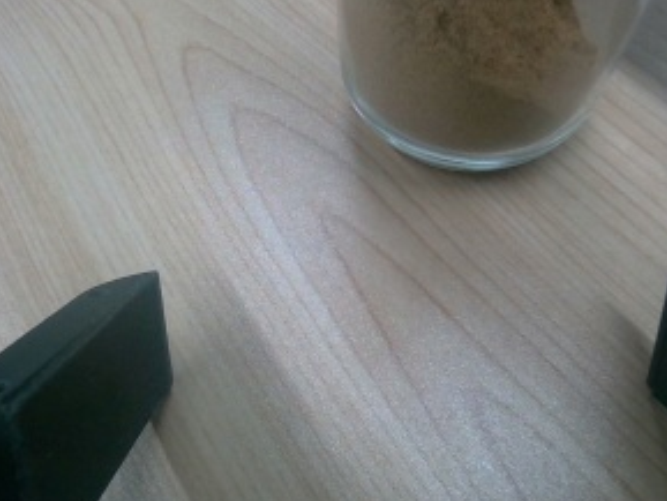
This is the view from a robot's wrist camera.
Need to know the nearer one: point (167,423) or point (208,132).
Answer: point (167,423)
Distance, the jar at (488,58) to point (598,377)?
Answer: around 2.4 inches
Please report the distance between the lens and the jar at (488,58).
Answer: around 3.4 inches
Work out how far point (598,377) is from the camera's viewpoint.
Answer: around 3.6 inches
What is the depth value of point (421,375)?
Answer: around 3.7 inches
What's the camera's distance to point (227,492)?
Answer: around 3.4 inches
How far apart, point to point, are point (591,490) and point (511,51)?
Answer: around 3.0 inches
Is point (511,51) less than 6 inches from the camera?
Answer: yep
